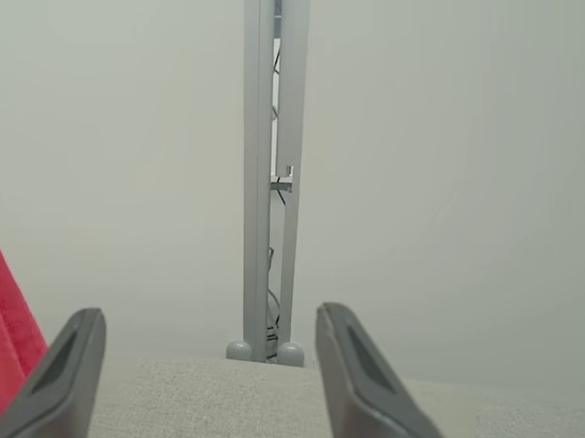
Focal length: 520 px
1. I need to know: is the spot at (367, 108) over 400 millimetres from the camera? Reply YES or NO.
YES.
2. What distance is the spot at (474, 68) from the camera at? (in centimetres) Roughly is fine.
The spot at (474, 68) sits about 66 centimetres away.
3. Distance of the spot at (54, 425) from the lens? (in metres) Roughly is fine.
It's about 0.07 metres away.
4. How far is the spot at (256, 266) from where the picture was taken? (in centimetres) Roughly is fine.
It's roughly 76 centimetres from the lens.
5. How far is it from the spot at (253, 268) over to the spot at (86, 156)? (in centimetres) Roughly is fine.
That's roughly 29 centimetres.
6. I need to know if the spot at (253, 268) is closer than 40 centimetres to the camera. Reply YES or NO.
NO.
